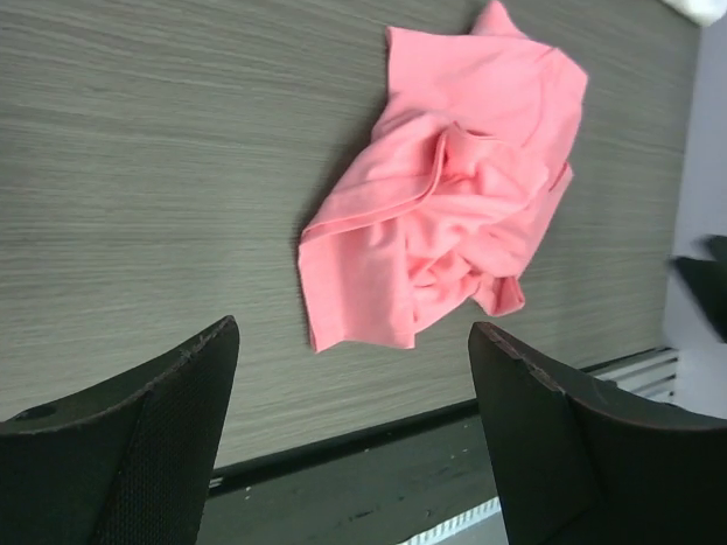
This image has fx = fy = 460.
<question>Using depth, how far is the surface at x=173, y=58 from the surface at x=573, y=78? Use a full sentence.</question>
<answer>distance from the surface at x=173, y=58 to the surface at x=573, y=78 is roughly 39.1 centimeters</answer>
<question>Please report the distance between the lens and the surface at x=254, y=121. Use a full sentence.</question>
<answer>The surface at x=254, y=121 has a depth from the camera of 30.1 centimeters.</answer>
<question>Estimate how far from the lens the surface at x=573, y=78 is. Use a full sentence.</question>
<answer>From the lens, the surface at x=573, y=78 is about 46.6 centimeters away.</answer>
<question>I'm trying to tell which is farther from the camera, the surface at x=482, y=214 or the surface at x=574, y=163. Use a full sentence.</question>
<answer>From the camera's viewpoint, the farther of the surface at x=482, y=214 and the surface at x=574, y=163 is the surface at x=574, y=163.</answer>
<question>Depth comparison between the surface at x=684, y=223 and the surface at x=173, y=58: which is farther? Use a full sentence.</question>
<answer>Ranking the surface at x=684, y=223 and the surface at x=173, y=58 by depth, the farther comes out as the surface at x=684, y=223.</answer>
<question>Measure the straight-line distance from the surface at x=421, y=483 to the surface at x=482, y=214. Use a full sentence.</question>
<answer>In the real scene, the surface at x=421, y=483 and the surface at x=482, y=214 are separated by 26.7 centimeters, point to point.</answer>
<question>What's the length of the vector from the surface at x=254, y=121 to the surface at x=574, y=163? Use a full sentence.</question>
<answer>Between the surface at x=254, y=121 and the surface at x=574, y=163, the distance is 36.9 centimeters.</answer>
<question>Compute the depth of the surface at x=421, y=483 in camera coordinates. Use a full sentence.</question>
<answer>The depth of the surface at x=421, y=483 is 44.0 centimeters.</answer>
